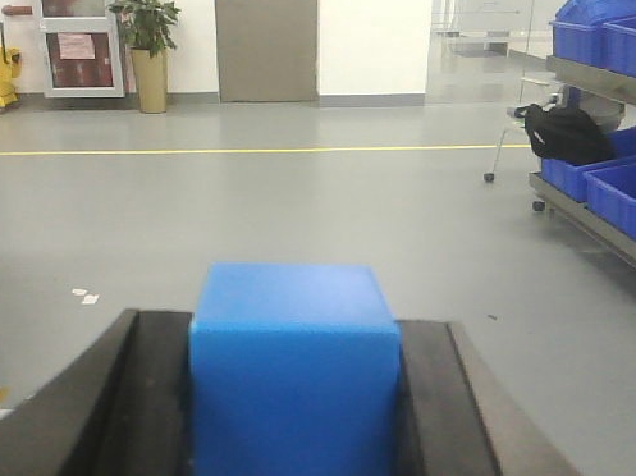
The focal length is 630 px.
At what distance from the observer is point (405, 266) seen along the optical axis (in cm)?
247.9

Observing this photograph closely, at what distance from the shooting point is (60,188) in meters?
3.252

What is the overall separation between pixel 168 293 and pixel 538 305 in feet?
4.204

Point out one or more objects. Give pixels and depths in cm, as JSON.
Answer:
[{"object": "blue block", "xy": [294, 393], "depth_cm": 9.7}]

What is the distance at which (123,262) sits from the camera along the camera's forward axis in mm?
2450

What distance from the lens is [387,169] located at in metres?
3.635

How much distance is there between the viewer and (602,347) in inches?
78.90

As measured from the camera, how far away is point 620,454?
1577 mm

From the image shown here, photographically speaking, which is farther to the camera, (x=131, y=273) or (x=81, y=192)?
(x=81, y=192)

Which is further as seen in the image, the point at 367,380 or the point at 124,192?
the point at 124,192

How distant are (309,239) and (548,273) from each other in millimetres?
939

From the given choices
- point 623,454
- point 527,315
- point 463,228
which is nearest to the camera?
point 623,454

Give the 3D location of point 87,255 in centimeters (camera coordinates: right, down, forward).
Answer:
(-93.4, 7.0, 252.0)

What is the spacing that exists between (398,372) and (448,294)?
2.230 m

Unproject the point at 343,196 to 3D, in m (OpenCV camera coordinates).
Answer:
(0.128, -0.212, 3.209)

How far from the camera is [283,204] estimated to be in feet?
10.159

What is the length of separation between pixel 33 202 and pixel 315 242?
1449 millimetres

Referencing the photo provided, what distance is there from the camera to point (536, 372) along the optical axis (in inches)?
73.58
